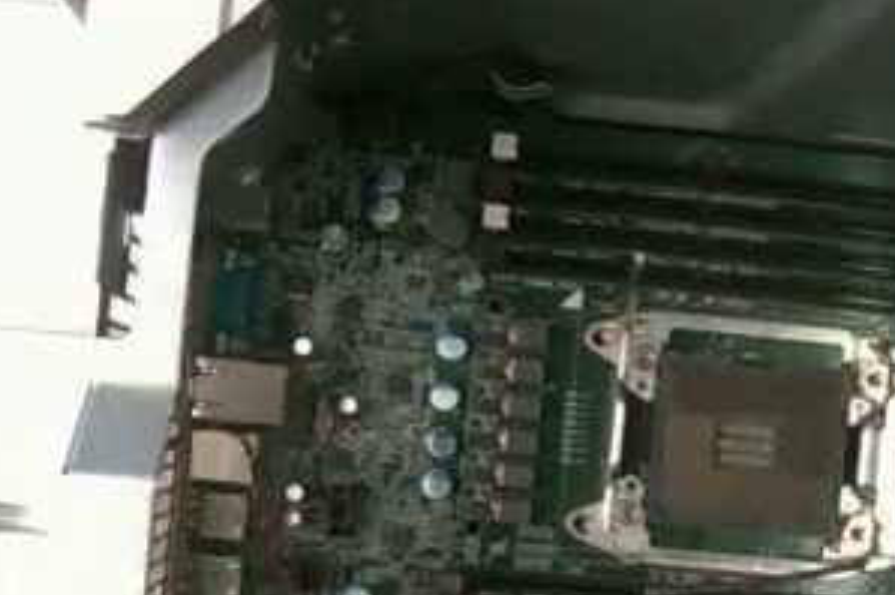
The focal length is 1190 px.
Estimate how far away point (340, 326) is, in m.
0.355
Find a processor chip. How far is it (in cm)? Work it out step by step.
Position in the image: (752, 440)
Opposite edges: (652, 437), (846, 452)
Size in pixels = √((846 − 652)² + (452 − 437)²) = 195 px
Physical size ≈ 5.9 cm
Distance = focal length × physical size ÷ size in pixels = 1190 × 5.9 ÷ 195 = 36.0 cm
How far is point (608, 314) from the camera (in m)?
0.357
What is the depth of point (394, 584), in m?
0.357
